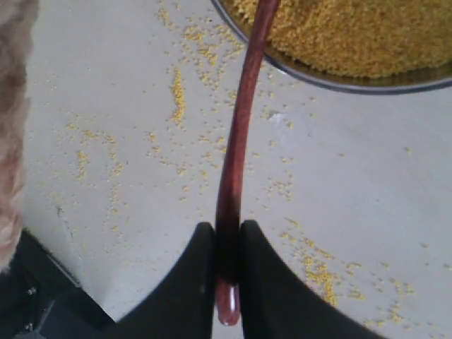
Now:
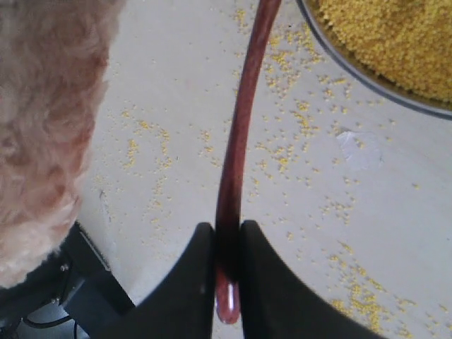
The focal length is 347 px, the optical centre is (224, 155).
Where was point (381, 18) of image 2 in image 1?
[290, 6]
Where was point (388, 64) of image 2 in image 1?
[301, 49]
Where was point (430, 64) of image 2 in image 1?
[338, 44]
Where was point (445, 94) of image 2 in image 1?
[354, 71]
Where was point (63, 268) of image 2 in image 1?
[30, 292]
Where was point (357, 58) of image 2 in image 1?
[273, 46]
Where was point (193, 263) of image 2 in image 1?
on the gripper
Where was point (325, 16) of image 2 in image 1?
[240, 10]
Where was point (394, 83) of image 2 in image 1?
[309, 66]
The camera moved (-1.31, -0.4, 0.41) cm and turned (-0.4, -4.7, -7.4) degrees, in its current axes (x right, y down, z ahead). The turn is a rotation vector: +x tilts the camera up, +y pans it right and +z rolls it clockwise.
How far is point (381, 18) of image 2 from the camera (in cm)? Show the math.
In image 1: (290, 6)
Lens distortion: small
Corrected for the turn = (290, 6) rotated by (0.4, 4.7, 7.4) degrees = (340, 12)
Parallax in x = 340 - 381 = -41 px
Pixels from centre = 340 - 224 = 116 px
Depth = (focal length * move right - pixels from centre * move ahead) / parallax = (347 * (-1.31) - 116 * 0.41) / (-41) = (-454.57 - 47.56) / (-41) = -502.13 / (-41) = 12.2 cm
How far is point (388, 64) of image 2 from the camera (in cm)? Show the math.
In image 1: (301, 49)
Lens distortion: small
Corrected for the turn = (301, 49) rotated by (0.4, 4.7, 7.4) degrees = (345, 57)
Parallax in x = 345 - 388 = -43 px
Pixels from centre = 345 - 224 = 121 px
Depth = (focal length * move right - pixels from centre * move ahead) / parallax = (347 * (-1.31) - 121 * 0.41) / (-43) = (-454.57 - 49.61) / (-43) = -504.18 / (-43) = 11.7 cm
